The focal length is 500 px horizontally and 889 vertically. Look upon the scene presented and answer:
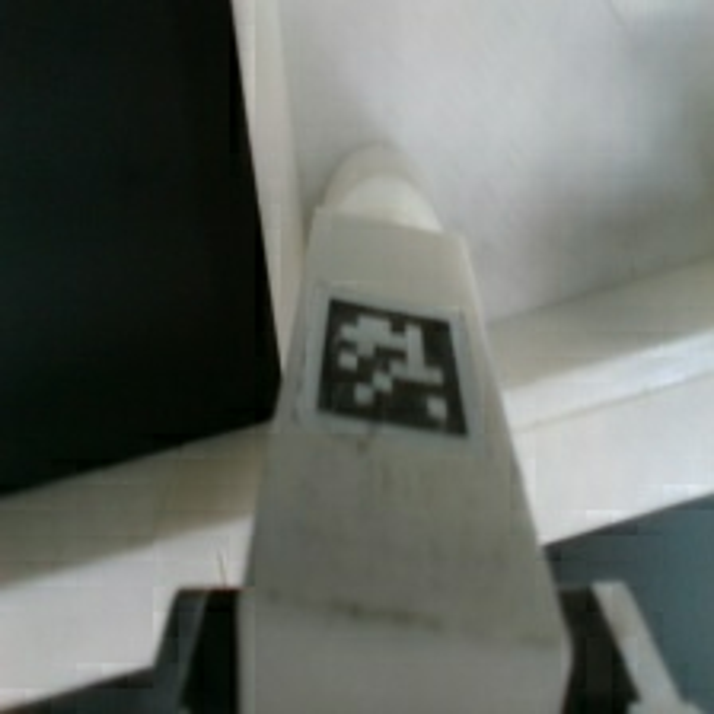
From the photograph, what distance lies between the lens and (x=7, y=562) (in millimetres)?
132

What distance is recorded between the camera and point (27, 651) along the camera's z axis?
13.0cm

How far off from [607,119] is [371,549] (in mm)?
116

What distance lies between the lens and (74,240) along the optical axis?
0.139m

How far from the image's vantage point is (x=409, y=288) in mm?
88

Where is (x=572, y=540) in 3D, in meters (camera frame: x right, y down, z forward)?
(0.070, 0.036, 0.170)

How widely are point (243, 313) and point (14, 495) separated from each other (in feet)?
0.253

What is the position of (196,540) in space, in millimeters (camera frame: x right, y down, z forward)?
(-42, 27, 128)

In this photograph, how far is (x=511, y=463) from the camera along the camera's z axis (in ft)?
0.212

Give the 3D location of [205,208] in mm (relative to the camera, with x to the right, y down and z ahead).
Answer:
(-43, -22, 139)

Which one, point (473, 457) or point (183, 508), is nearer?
point (473, 457)

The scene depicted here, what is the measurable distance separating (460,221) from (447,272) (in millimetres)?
52

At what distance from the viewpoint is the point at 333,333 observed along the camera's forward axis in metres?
0.077

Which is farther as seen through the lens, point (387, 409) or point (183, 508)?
point (183, 508)

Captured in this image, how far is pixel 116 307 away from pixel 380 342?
9.9 centimetres

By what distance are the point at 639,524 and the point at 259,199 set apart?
0.458 feet

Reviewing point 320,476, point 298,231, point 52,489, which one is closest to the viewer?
point 320,476

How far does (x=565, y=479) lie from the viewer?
5.13 inches

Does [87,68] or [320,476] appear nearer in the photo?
[320,476]

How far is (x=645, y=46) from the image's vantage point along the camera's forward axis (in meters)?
0.134

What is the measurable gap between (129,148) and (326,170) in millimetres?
52

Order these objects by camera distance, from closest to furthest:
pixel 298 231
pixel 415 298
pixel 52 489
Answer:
pixel 415 298, pixel 298 231, pixel 52 489

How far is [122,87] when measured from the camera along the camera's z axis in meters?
0.131
